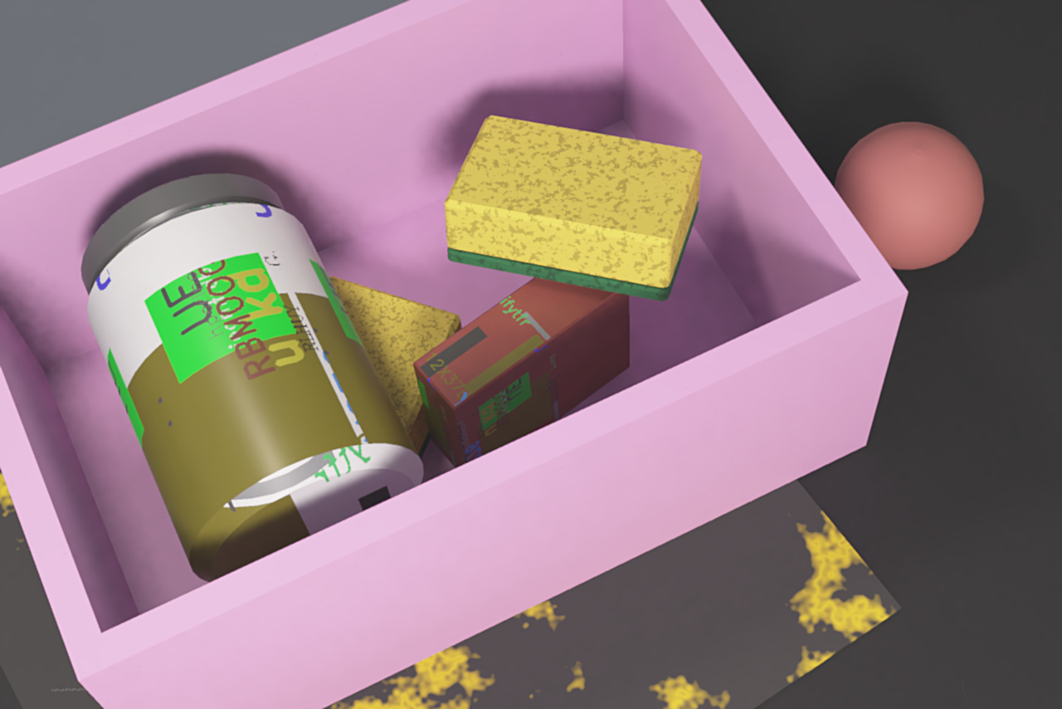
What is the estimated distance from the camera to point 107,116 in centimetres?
175.5

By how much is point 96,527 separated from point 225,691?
101 millimetres

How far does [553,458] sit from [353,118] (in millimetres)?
193

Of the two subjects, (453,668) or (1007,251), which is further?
(1007,251)

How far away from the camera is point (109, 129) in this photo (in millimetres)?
622

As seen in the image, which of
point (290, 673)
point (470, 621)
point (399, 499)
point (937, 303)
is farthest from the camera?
point (937, 303)

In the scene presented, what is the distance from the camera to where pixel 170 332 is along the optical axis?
58.0cm

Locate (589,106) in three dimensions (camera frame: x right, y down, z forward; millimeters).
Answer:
(26, -109, 735)

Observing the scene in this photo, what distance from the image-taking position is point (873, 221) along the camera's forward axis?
675mm

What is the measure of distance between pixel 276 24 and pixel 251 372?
4.266 feet

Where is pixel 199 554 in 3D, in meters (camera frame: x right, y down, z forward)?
(-0.113, 0.068, 0.568)

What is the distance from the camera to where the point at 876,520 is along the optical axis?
660mm

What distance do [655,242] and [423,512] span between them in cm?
13.6

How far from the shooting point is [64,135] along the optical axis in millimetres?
1746

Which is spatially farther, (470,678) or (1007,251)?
(1007,251)

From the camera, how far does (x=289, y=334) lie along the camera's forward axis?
22.76 inches

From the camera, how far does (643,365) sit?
0.694 meters
